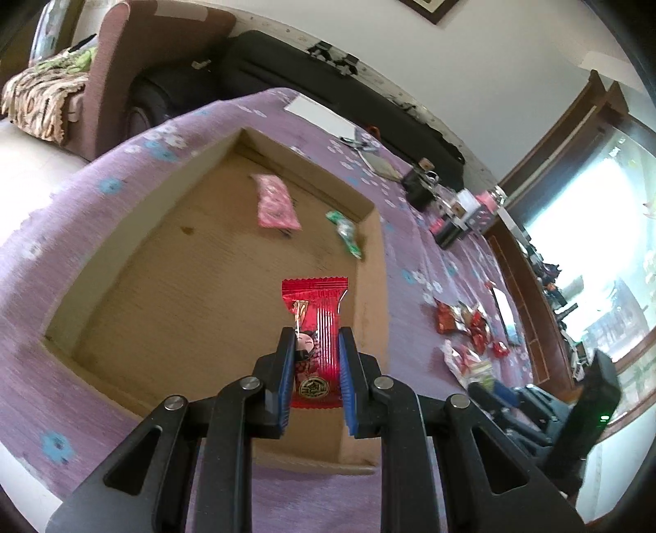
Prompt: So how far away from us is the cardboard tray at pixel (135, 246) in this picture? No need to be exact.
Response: Depth: 15 centimeters.

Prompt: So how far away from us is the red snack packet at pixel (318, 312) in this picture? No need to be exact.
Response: Depth: 13 centimeters.

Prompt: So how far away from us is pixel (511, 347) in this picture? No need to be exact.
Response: Depth: 45 centimeters.

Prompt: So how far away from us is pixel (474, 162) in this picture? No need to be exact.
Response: Depth: 158 centimeters.

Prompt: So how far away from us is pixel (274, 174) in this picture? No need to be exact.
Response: Depth: 30 centimeters.

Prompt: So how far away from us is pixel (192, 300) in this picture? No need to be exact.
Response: Depth: 16 centimeters.

